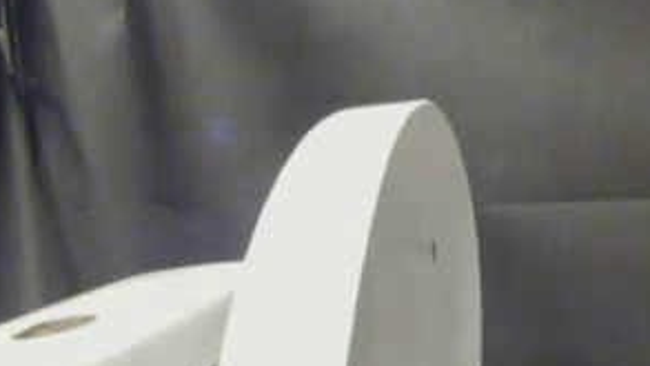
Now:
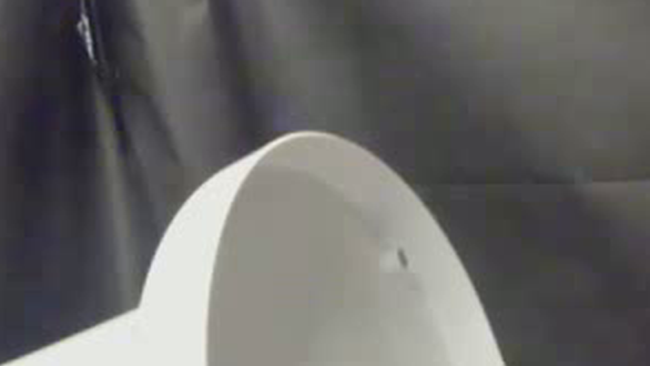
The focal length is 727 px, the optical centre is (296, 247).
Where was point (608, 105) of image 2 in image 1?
[515, 126]
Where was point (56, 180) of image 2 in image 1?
out of view
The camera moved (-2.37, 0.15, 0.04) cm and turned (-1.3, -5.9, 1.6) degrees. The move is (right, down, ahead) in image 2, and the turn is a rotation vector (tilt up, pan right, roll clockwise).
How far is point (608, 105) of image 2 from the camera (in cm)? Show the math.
Match in image 1: (515, 126)
Lens distortion: too large to triangulate
Depth: about 60.3 cm
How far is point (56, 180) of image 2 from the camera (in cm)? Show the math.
Match in image 1: out of view, so can't triangulate
Depth: about 73.5 cm
